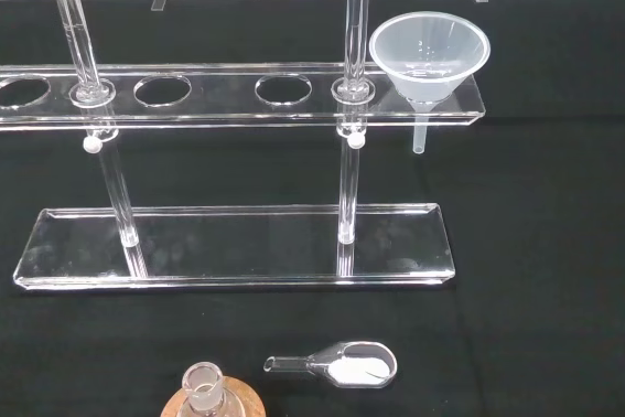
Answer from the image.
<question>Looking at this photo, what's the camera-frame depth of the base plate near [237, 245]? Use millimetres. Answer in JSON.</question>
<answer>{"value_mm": 651}</answer>
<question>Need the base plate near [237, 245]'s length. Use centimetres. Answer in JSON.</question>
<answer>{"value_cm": 40.5}</answer>
